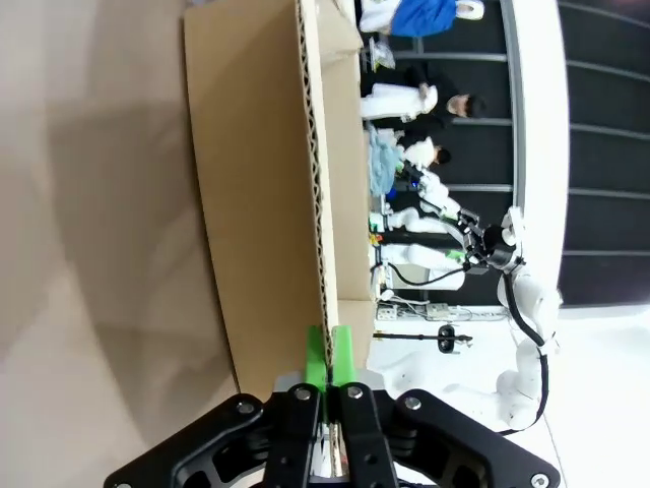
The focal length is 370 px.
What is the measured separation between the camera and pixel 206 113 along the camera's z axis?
0.701 feet

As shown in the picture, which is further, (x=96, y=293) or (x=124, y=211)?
(x=124, y=211)

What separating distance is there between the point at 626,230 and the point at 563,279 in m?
1.23

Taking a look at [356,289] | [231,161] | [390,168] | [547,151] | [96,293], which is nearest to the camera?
[96,293]

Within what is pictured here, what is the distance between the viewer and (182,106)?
0.720 feet

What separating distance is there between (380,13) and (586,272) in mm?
4415

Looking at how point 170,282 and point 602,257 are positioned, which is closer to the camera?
point 170,282

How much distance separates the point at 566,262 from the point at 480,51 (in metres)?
3.06

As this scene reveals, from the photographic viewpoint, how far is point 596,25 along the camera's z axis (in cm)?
312.5

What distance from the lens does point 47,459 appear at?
0.11 m

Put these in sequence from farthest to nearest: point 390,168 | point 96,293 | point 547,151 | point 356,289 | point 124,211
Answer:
point 547,151 → point 390,168 → point 356,289 → point 124,211 → point 96,293

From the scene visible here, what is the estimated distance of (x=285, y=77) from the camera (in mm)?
187

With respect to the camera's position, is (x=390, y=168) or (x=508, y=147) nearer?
(x=390, y=168)

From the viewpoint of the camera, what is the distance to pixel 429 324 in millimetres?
5310

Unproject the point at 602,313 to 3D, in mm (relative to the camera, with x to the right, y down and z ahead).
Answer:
(4232, 975, 4419)

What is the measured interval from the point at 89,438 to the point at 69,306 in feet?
0.23

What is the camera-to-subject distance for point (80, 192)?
150mm

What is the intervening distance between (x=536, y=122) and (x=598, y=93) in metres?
1.06

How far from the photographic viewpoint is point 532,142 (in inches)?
153.83

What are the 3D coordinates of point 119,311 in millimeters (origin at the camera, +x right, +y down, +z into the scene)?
(-112, 34, 179)

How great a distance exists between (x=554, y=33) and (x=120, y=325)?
508.3 centimetres

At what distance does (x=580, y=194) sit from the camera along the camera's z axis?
13.184 feet

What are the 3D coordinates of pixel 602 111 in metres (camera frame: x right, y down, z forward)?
(3.577, -1.773, 3.532)
